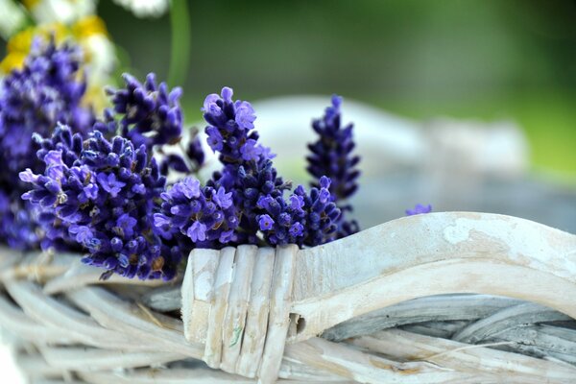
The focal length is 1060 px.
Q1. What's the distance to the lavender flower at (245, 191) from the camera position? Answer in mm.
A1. 354 millimetres

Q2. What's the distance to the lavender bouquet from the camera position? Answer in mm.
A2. 357 millimetres

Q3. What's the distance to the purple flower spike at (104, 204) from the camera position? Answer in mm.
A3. 352 millimetres

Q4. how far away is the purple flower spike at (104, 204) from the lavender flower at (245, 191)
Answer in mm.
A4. 47 millimetres

